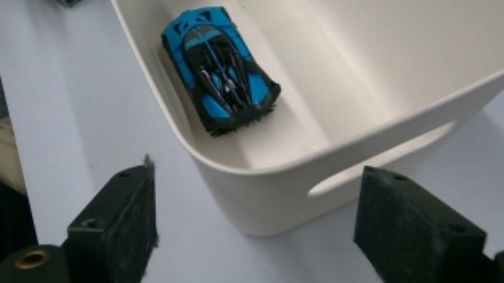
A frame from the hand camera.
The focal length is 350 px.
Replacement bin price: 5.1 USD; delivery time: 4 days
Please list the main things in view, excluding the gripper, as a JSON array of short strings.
["blue toy car", "white bin", "pale tabletop"]
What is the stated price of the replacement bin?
The stated price of the replacement bin is 5.1 USD.
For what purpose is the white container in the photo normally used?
Storing or carrying items
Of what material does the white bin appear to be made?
Plastic
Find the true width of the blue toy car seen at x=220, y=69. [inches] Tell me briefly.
That'd be about 2.4 inches.
